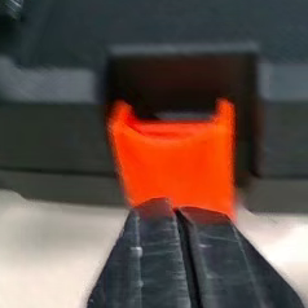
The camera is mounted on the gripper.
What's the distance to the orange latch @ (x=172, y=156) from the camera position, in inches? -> 4.8 inches
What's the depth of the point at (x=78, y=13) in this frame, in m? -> 0.136 meters
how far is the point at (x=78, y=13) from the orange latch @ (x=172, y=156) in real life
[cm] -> 4.6 centimeters
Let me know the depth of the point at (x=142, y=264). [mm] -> 76 millimeters
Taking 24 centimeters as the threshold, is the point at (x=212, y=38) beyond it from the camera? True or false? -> false
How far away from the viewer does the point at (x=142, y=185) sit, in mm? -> 130 millimeters
